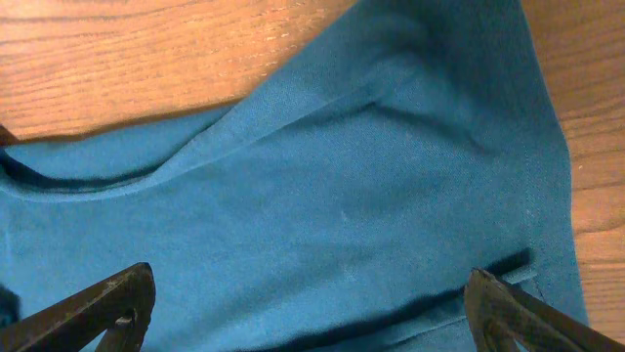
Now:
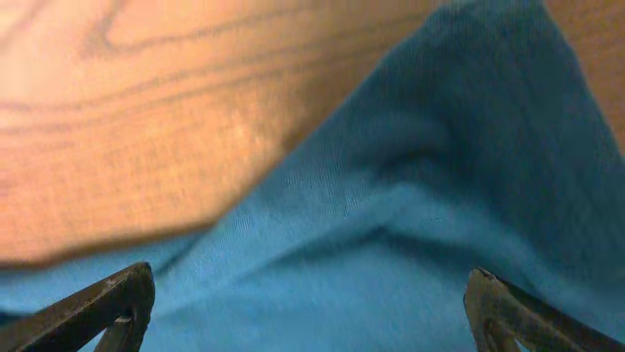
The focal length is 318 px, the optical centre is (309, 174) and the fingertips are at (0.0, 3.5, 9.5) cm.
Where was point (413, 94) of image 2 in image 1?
[405, 2]
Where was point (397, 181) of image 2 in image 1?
[387, 66]
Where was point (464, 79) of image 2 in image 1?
out of view
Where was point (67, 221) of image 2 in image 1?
[111, 101]
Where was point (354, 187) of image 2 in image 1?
[356, 67]
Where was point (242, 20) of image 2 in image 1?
out of view
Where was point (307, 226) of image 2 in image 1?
[316, 99]
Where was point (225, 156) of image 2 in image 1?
[255, 48]
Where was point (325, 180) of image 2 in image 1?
[335, 63]
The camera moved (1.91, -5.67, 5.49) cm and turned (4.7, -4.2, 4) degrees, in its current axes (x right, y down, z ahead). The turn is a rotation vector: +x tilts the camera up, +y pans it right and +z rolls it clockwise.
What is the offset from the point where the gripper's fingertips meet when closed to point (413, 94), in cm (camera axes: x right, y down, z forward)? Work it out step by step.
Same point in image 1: (405, 2)
Lens distortion: small
Without the rotation = (405, 2) rotated by (-4.7, 4.2, -4) degrees = (415, 24)
Shift in y = 24 − 94 = -70 px
Pixels from centre = 24 − 174 = -150 px
Depth = (focal length × move down − pixels from centre × move ahead) ÷ shift = (318 × (-5.67) − (-150) × 5.49) ÷ (-70) = (-1803.06 − (-823.5)) ÷ (-70) = -979.56 ÷ (-70) = 14.0 cm
Right of the camera = (x − centre x) × depth ÷ focal length = (413 − 309) × 14.0 ÷ 318 = 4.6 cm
Down from the camera = (y − centre y) × depth ÷ focal length = (94 − 174) × 14.0 ÷ 318 = -3.5 cm
Offset = (right, down, depth) − fingertips = (4.6, -3.5, 14.0) − (0.0, 3.5, 9.5) = (4.6, -7.0, 4.5) cm
Between the fingers? no
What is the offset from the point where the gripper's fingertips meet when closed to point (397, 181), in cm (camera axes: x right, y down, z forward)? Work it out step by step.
Same point in image 1: (387, 66)
Lens distortion: small
Without the rotation = (387, 66) rotated by (-4.7, 4.2, -4) degrees = (403, 87)
Shift in y = 87 − 181 = -94 px
Pixels from centre = 87 − 174 = -87 px
Depth = (focal length × move down − pixels from centre × move ahead) ÷ shift = (318 × (-5.67) − (-87) × 5.49) ÷ (-94) = (-1803.06 − (-477.63)) ÷ (-94) = -1325.43 ÷ (-94) = 14.1 cm
Right of the camera = (x − centre x) × depth ÷ focal length = (397 − 309) × 14.1 ÷ 318 = 3.9 cm
Down from the camera = (y − centre y) × depth ÷ focal length = (181 − 174) × 14.1 ÷ 318 = 0.3 cm
Offset = (right, down, depth) − fingertips = (3.9, 0.3, 14.1) − (0.0, 3.5, 9.5) = (3.9, -3.2, 4.6) cm
Between the fingers? no
